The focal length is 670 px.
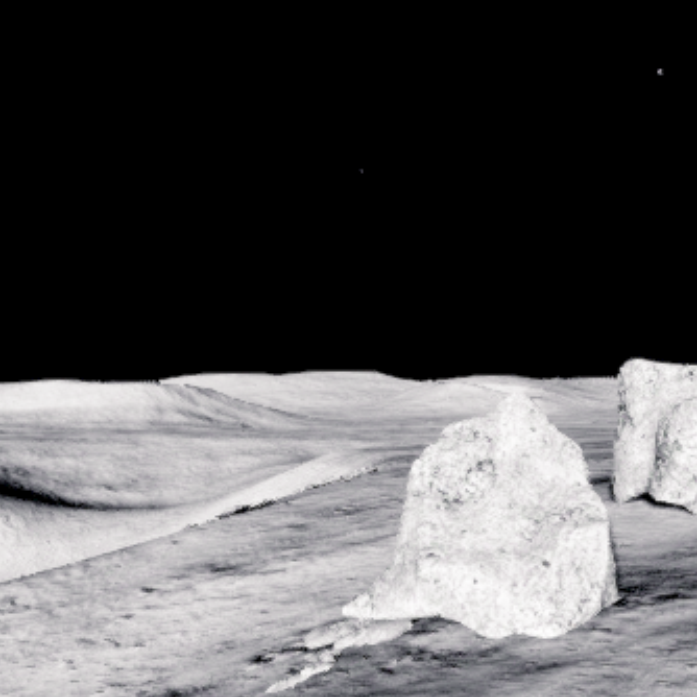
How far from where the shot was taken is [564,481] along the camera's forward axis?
1962 cm

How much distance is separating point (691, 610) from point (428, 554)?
6.42 meters

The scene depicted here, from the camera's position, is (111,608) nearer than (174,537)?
Yes

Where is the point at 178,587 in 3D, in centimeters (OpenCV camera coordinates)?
(-798, 1173, 3554)

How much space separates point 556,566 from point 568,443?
5.10 meters

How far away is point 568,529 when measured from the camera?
17416 millimetres

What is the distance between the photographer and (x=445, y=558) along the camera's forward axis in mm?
17277

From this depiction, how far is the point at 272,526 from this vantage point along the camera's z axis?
144ft

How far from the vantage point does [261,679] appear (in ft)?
64.8

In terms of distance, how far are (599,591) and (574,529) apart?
1.73 m

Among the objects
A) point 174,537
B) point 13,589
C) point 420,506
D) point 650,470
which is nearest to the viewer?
point 420,506

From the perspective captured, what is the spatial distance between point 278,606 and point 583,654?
15904mm

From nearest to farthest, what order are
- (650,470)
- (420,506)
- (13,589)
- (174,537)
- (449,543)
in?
(449,543), (420,506), (650,470), (13,589), (174,537)

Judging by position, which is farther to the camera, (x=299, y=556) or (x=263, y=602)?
(x=299, y=556)

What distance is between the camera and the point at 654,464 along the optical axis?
86.7 ft

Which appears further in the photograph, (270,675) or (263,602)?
(263,602)

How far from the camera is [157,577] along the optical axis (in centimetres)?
3835

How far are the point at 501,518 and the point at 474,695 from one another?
5.57 m

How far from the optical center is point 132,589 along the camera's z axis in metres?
37.2

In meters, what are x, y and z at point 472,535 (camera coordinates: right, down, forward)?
(3.43, 5.00, 17.98)

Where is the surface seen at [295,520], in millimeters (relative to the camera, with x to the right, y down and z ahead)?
(-2967, 10923, 44343)

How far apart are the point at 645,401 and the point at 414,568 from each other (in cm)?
1491

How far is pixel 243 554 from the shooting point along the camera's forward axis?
38.7m
